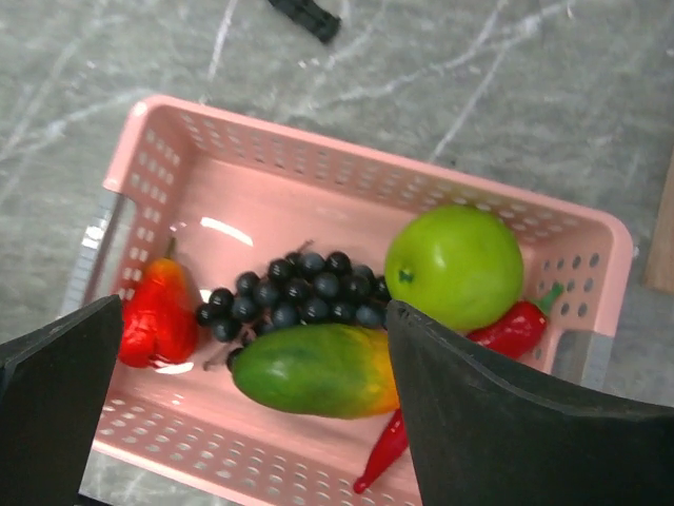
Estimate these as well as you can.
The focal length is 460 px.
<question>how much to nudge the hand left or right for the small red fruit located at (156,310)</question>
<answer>left by 0.067 m</answer>
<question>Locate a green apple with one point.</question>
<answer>(454,267)</answer>
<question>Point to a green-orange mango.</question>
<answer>(310,369)</answer>
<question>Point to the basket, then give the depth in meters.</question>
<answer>(236,138), 0.296 m</answer>
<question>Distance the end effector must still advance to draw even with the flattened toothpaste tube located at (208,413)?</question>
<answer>not visible</answer>
